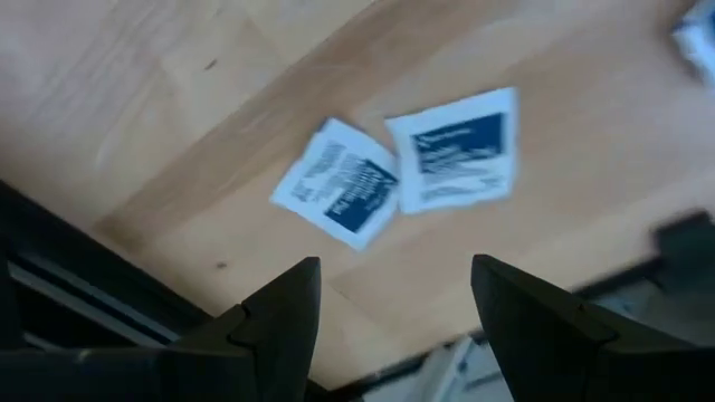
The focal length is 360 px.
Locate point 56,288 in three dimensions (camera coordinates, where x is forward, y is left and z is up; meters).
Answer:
(0.165, 0.140, -0.039)

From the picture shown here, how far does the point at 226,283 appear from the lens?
0.635 feet

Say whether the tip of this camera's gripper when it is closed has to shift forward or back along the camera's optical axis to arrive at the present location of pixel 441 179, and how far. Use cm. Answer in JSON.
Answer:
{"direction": "forward", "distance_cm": 4.8}

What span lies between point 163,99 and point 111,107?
0.021m

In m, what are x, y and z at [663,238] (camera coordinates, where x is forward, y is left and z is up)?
(0.181, -0.153, -0.017)

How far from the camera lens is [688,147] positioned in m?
0.155

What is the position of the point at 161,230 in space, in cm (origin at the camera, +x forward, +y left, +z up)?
(17.0, 9.4, -1.2)

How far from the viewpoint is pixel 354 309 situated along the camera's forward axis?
0.211m

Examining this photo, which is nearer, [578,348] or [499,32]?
[578,348]

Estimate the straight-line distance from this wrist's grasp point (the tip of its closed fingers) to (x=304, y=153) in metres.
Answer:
0.066

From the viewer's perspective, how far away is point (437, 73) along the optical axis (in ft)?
0.434

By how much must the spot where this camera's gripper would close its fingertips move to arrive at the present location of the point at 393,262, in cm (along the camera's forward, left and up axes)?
(8.0, -0.7, -1.1)

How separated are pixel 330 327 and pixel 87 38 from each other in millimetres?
180

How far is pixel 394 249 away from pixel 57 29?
15.7 centimetres

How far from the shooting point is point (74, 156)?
0.146 m

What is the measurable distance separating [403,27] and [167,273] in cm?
16.3

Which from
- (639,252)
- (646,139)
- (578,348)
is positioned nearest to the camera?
(578,348)

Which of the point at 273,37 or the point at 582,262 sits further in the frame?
the point at 582,262

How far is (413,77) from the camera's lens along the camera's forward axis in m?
0.133

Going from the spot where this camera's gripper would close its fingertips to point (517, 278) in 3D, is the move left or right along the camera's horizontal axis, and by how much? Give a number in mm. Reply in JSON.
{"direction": "right", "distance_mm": 27}

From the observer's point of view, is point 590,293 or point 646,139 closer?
point 646,139

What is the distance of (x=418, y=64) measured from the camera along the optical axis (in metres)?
0.130

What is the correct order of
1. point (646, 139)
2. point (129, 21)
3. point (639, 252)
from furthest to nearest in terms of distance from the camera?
point (639, 252) > point (646, 139) > point (129, 21)

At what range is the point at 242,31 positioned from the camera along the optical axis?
12.1 cm

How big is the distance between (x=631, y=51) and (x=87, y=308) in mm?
258

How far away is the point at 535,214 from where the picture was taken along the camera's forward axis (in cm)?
17.4

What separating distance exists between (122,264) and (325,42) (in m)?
0.145
